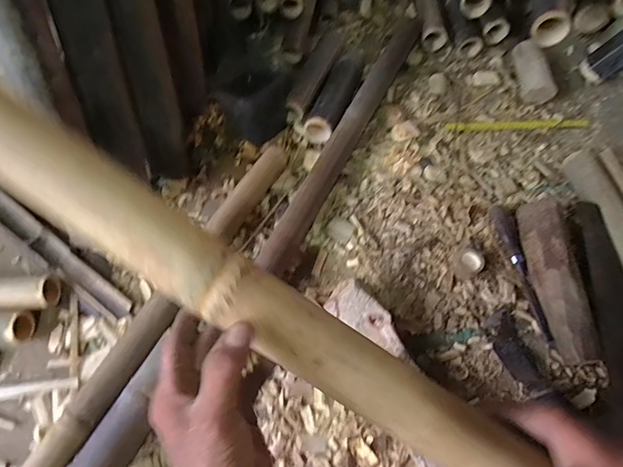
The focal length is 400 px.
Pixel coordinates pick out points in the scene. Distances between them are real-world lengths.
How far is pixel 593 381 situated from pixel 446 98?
58.9 cm

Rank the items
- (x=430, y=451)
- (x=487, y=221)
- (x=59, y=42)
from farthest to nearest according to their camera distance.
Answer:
1. (x=487, y=221)
2. (x=59, y=42)
3. (x=430, y=451)

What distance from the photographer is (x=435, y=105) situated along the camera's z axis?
0.833 meters

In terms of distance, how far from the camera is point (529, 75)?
2.685ft

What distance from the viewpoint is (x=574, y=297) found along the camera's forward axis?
0.565 metres

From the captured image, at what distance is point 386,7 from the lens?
100.2 centimetres

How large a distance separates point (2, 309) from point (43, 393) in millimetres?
141

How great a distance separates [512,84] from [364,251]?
0.527 metres

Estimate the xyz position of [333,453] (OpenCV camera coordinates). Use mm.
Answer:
(29, 288, 517)

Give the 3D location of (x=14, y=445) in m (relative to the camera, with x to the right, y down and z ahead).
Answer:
(-0.399, 0.285, 0.532)

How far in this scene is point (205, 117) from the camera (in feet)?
2.726

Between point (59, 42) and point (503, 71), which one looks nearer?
point (59, 42)

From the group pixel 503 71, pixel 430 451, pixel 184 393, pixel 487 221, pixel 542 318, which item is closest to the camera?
pixel 184 393

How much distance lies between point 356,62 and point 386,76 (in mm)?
73

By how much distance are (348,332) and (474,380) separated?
34.3 cm

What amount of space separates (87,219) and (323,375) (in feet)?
0.668

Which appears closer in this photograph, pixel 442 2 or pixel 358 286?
pixel 358 286

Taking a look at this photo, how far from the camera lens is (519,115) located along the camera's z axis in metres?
0.821

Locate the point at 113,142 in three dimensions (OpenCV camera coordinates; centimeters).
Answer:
(-31.6, -14.5, 63.1)

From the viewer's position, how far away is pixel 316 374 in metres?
0.299

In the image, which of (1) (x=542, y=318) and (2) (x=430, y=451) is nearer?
(2) (x=430, y=451)

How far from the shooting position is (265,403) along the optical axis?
548mm

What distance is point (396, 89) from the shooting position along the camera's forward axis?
0.858m
